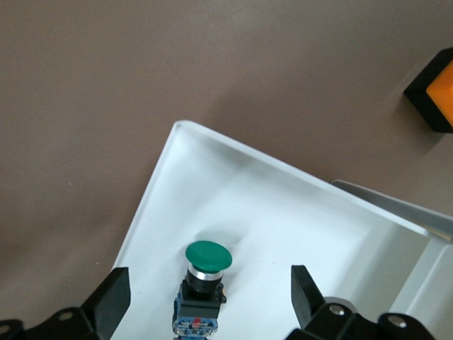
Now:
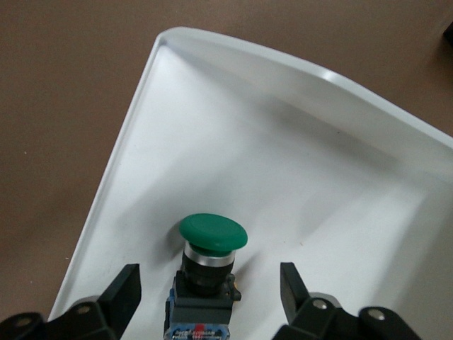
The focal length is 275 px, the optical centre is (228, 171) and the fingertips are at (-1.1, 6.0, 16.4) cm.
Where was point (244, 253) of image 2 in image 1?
[231, 269]
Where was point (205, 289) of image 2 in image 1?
[202, 294]
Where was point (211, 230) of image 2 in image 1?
[207, 255]
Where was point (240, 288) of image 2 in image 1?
[226, 294]
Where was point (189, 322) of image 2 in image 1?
[190, 316]
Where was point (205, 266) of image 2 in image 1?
[202, 280]
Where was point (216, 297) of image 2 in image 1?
[209, 300]
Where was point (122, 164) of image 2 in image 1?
[148, 207]
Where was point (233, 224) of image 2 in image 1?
[223, 250]
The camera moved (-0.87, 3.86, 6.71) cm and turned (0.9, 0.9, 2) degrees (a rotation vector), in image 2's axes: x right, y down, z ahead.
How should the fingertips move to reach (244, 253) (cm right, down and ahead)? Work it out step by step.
In image 1: (231, 269)
Lens distortion: small
Corrected for the turn = (231, 269) rotated by (-0.9, -0.9, -2) degrees = (230, 274)
Parallax in y = 274 - 253 = 21 px
Pixels from centre = 274 - 171 = 103 px
Depth = (focal length * move down - pixels from centre * move ahead) / parallax = (275 * 3.86 - 103 * 6.71) / 21 = (1061.5 - 691.13) / 21 = 370.37 / 21 = 17.6 cm
Right of the camera = (x - centre x) * depth / focal length = (244 - 228) * 17.6 / 275 = 1.0 cm
Down from the camera = (y - centre y) * depth / focal length = (253 - 171) * 17.6 / 275 = 5.2 cm
From the fingertips = (right, down, depth) - fingertips = (1.0, 5.2, 17.6) - (-1.1, 6.0, 16.4) = (2.1, -0.8, 1.2) cm
If I closed now, would that point be between the fingertips? maybe
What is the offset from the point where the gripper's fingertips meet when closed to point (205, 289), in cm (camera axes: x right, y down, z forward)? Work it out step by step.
In image 1: (202, 294)
Lens distortion: small, but the parallax is too slight for a reliable depth
Depth: about 14.7 cm
Right of the camera = (x - centre x) * depth / focal length = (205 - 228) * 14.7 / 275 = -1.2 cm
Down from the camera = (y - centre y) * depth / focal length = (289 - 171) * 14.7 / 275 = 6.3 cm
From the fingertips = (right, down, depth) - fingertips = (-1.2, 6.3, 14.7) - (-1.1, 6.0, 16.4) = (-0.1, 0.3, -1.7) cm
If I closed now, would that point be between the fingertips? yes
